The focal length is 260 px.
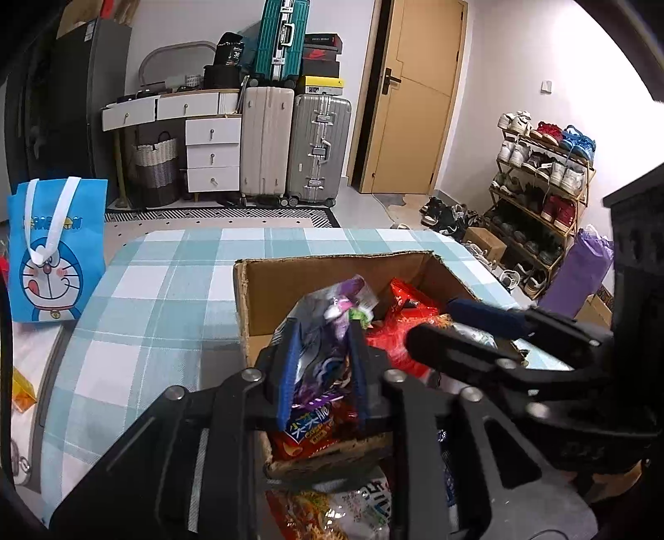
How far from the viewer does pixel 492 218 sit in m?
2.241

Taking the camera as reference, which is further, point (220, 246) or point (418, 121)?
point (418, 121)

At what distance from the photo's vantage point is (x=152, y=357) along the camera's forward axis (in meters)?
0.313

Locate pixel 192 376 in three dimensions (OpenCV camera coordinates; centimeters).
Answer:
(-18.9, 16.5, 30.6)

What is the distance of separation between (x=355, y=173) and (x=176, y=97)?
2338mm

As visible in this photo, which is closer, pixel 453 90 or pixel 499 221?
pixel 499 221

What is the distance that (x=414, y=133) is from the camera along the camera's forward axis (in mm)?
2913

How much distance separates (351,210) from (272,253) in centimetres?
217.1

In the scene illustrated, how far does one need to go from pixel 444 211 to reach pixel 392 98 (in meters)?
1.508

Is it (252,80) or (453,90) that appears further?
(453,90)

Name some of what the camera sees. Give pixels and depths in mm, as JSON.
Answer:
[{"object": "purple packet", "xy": [328, 332], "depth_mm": 115}]

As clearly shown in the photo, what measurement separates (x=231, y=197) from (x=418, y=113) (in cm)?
253.2

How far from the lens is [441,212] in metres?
2.709

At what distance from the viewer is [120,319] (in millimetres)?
349

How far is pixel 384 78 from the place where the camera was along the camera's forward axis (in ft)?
7.760

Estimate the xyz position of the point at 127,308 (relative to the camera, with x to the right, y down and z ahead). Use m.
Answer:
(-0.373, 0.090, 0.373)

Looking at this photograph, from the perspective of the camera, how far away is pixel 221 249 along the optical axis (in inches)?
22.51

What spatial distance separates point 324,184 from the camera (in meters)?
2.546
